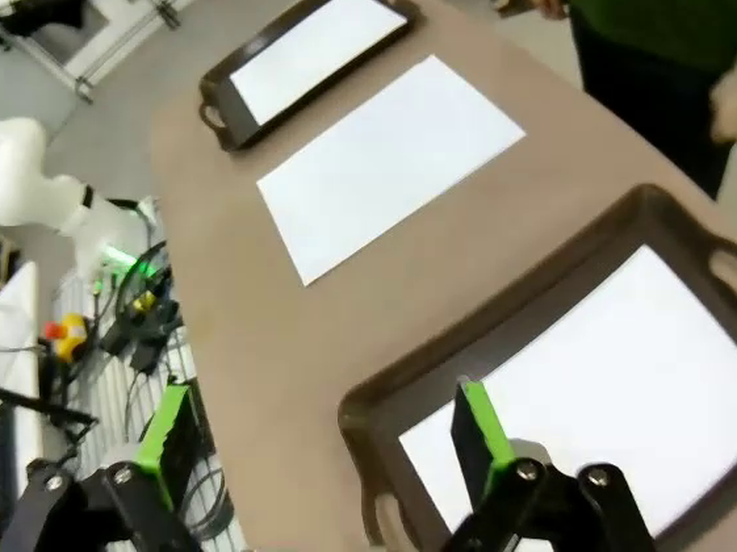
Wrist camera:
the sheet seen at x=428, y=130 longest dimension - 318 millimeters
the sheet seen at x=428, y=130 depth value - 578 millimeters
